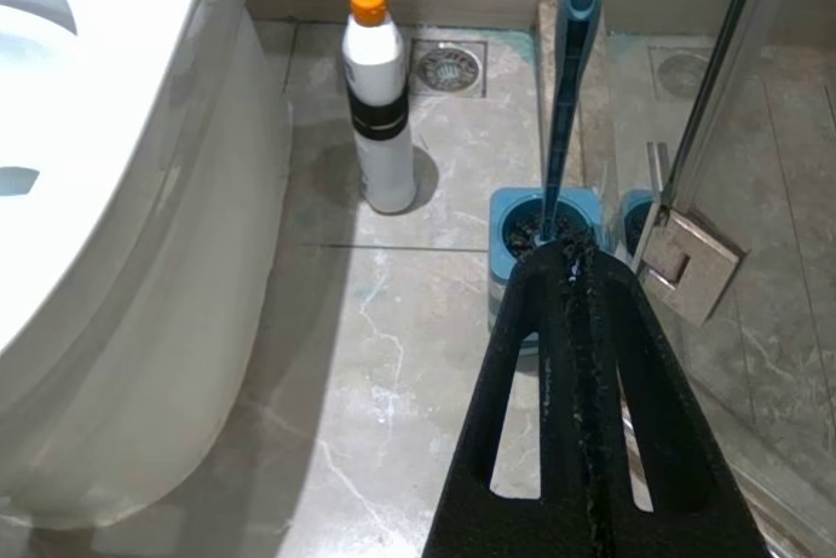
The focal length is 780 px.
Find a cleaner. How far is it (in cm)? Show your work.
Position in the image: (378, 99)
Edges: (349, 100), (408, 93)
Apparent size = √((408 − 349)² + (100 − 93)²) = 59 px
True size ≈ 5.7 cm
Depth = focal length × true size ÷ apparent size = 780 × 5.7 ÷ 59 = 75.4 cm
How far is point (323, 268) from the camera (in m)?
0.86
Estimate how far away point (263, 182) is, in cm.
92.0
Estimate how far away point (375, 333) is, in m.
0.82
